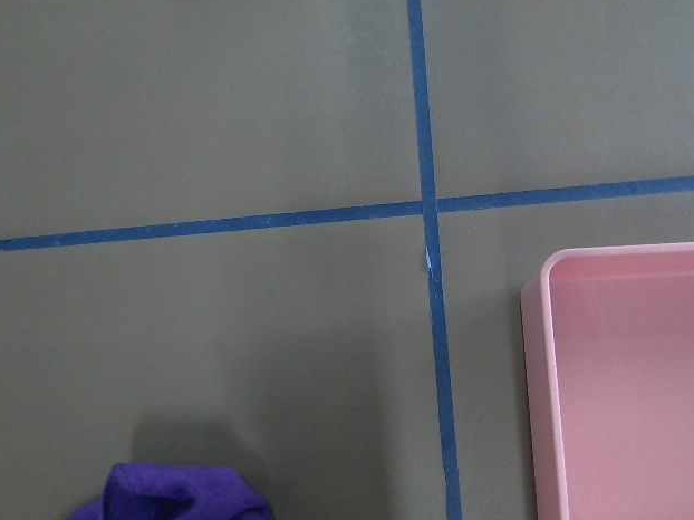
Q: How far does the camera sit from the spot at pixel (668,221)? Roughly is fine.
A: I'd estimate 349 mm.
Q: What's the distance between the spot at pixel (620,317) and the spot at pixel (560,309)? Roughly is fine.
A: Best guess: 39 mm.
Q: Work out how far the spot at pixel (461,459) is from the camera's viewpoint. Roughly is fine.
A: The camera is 354 mm from the spot at pixel (461,459).
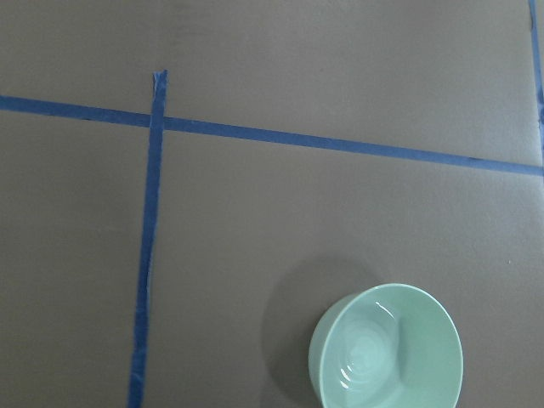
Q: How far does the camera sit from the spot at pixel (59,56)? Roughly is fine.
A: I'd estimate 270 mm.
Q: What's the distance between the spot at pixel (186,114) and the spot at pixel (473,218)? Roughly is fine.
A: Best guess: 269 mm.
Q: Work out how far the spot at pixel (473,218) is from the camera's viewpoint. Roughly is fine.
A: The camera is 362 mm from the spot at pixel (473,218).
